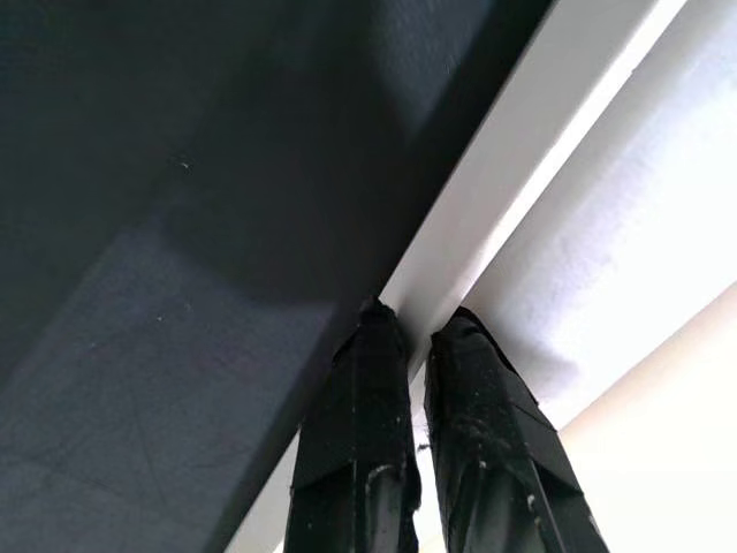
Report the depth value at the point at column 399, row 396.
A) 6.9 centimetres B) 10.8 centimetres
A) 6.9 centimetres

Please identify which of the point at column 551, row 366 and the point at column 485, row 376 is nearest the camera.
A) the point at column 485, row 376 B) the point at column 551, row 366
A) the point at column 485, row 376

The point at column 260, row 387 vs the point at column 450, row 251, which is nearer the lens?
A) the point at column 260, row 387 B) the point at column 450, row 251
B) the point at column 450, row 251

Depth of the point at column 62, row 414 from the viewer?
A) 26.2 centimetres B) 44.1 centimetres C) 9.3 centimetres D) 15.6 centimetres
D) 15.6 centimetres

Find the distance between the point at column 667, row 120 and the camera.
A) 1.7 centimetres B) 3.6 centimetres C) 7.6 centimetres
C) 7.6 centimetres

